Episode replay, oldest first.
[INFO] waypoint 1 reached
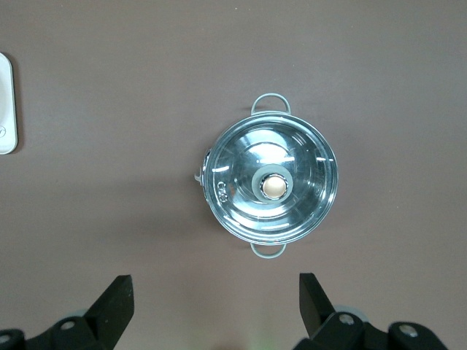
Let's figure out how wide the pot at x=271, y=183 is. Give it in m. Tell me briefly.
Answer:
The true width of the pot at x=271, y=183 is 0.243 metres.
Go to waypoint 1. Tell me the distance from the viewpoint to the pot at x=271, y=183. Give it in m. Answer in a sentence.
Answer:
The distance between the lens and the pot at x=271, y=183 is 0.461 metres.
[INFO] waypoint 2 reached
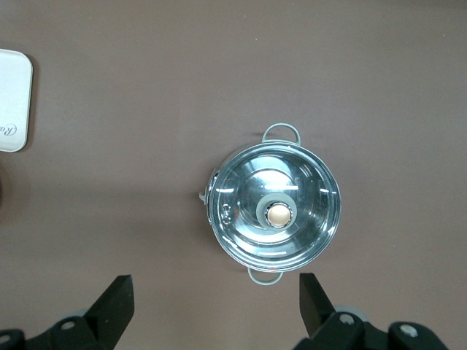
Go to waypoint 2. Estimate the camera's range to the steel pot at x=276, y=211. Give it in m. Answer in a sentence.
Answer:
The camera's distance to the steel pot at x=276, y=211 comes out to 0.466 metres.
